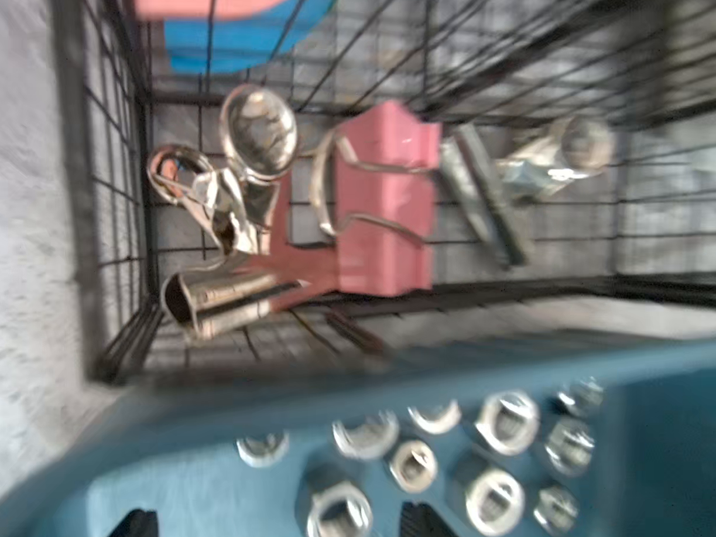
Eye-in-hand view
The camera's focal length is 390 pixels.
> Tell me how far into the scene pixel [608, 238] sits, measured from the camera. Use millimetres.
About 188 millimetres.
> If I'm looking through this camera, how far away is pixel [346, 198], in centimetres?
About 12.4 centimetres.
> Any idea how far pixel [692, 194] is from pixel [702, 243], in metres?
About 0.023 metres.
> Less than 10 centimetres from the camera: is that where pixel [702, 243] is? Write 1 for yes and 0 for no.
0
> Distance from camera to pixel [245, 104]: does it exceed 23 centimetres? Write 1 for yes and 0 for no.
0
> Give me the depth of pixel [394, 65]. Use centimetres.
About 14.3 centimetres.
